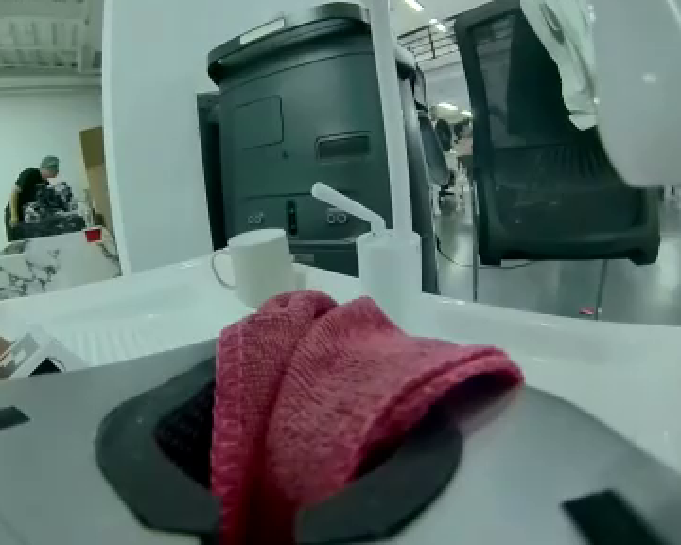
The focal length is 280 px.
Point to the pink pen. This photo doesn't show any pink pen.
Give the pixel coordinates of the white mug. <252, 263>
